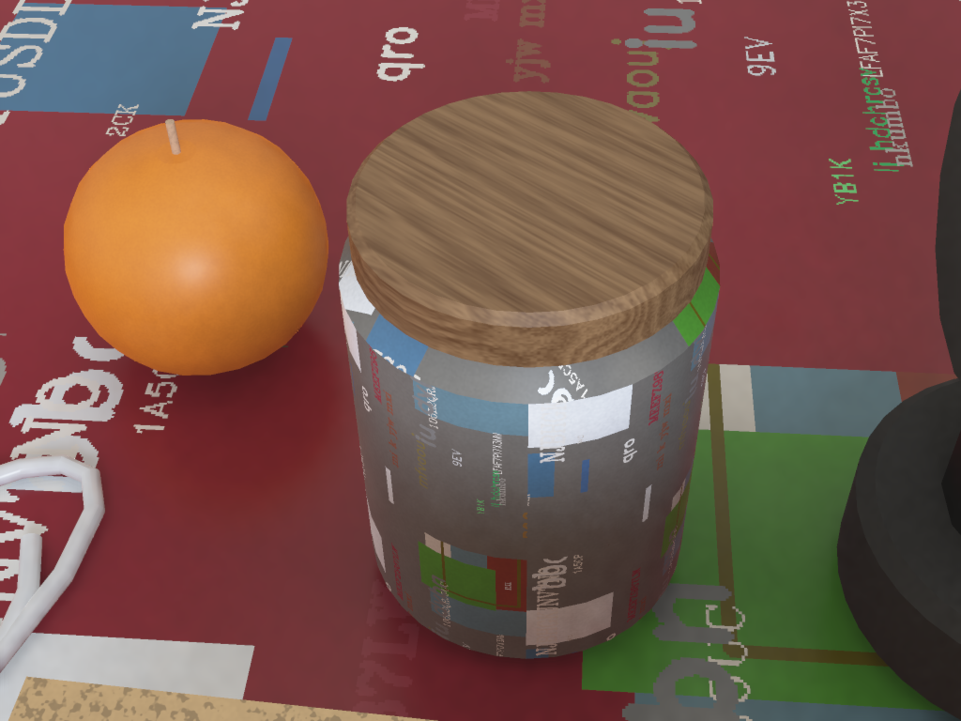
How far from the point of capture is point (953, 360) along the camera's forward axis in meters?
0.28

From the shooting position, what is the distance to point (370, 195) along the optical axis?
0.28m

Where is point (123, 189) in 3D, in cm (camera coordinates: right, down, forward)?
(-9.8, -4.7, 36.3)

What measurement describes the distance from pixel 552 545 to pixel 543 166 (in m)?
0.08

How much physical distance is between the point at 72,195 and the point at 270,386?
12.4cm

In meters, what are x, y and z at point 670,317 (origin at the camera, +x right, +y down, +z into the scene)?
(0.038, -0.009, 0.265)

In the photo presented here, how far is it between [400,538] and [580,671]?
59mm

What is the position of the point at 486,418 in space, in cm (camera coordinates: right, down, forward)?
(0.1, 1.2, 26.6)

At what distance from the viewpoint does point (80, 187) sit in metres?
0.38

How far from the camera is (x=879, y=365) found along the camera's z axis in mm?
405

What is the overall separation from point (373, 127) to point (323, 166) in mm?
29

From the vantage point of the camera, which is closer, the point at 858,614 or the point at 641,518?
the point at 641,518

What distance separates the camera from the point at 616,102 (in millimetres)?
503

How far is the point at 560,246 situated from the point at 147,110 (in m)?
0.29

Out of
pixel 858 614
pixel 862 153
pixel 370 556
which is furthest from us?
pixel 862 153

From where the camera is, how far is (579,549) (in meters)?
0.30

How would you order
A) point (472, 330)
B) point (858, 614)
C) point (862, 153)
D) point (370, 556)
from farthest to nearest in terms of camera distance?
point (862, 153), point (370, 556), point (858, 614), point (472, 330)

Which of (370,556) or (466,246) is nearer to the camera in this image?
(466,246)

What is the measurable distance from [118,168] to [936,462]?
233mm

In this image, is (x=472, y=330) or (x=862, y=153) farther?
(x=862, y=153)

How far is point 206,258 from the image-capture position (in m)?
0.36

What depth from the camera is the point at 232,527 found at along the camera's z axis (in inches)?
14.44

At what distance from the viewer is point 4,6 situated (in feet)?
1.84
